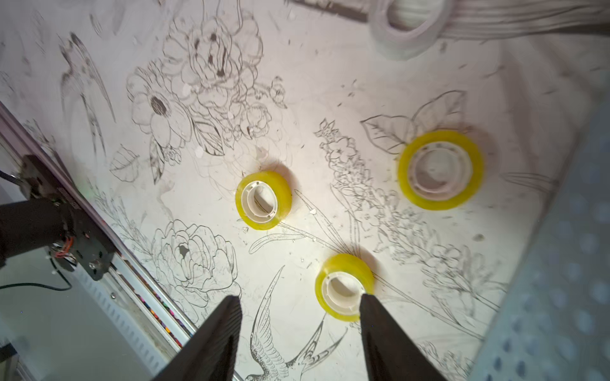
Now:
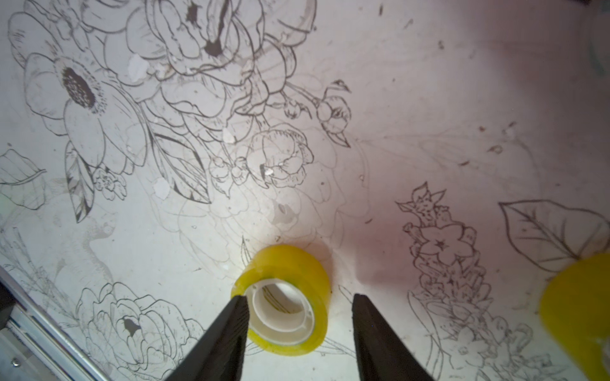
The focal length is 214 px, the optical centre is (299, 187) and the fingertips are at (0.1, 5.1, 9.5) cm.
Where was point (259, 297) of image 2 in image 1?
[251, 199]
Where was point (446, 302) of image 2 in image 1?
[350, 186]
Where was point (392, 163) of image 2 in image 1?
[307, 112]
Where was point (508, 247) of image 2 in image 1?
[371, 145]
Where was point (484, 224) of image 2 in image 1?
[357, 135]
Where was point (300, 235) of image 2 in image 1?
[270, 163]
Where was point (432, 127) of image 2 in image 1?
[321, 90]
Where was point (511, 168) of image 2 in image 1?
[360, 102]
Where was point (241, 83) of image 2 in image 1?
[234, 87]
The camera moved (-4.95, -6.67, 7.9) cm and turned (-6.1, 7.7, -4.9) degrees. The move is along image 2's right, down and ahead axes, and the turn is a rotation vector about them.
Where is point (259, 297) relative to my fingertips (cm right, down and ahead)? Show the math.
In image 1: (251, 199)
Lens distortion: small
With the camera's turn undone = (251, 199) rotated by (6.1, -7.7, 4.9) degrees = (220, 171)
Shift in y = 171 - 297 = -126 px
Pixels from centre = 171 - 187 = -16 px
Depth = (focal length * move down - pixels from centre * move ahead) / shift = (214 * (-6.67) - (-16) * 7.9) / (-126) = (-1427.38 - (-126.4)) / (-126) = -1300.98 / (-126) = 10.3 cm
Right of the camera: about -1.9 cm
Down from the camera: about 5.0 cm
Offset = (right, down, depth) - fingertips = (-1.9, 5.0, 10.3) - (0.1, 5.1, 9.5) = (-2.0, -0.1, 0.8) cm
Between the fingers? maybe
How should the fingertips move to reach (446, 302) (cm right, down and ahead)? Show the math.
In image 1: (350, 186)
Lens distortion: small
With the camera's turn undone = (350, 186) rotated by (6.1, -7.7, 4.9) degrees = (321, 166)
Shift in y = 166 - 302 = -136 px
Pixels from centre = 166 - 187 = -21 px
Depth = (focal length * move down - pixels from centre * move ahead) / shift = (214 * (-6.67) - (-21) * 7.9) / (-136) = (-1427.38 - (-165.9)) / (-136) = -1261.48 / (-136) = 9.3 cm
Right of the camera: about 6.4 cm
Down from the camera: about 4.7 cm
Offset = (right, down, depth) - fingertips = (6.4, 4.7, 9.3) - (0.1, 5.1, 9.5) = (6.3, -0.4, -0.2) cm
Between the fingers? no
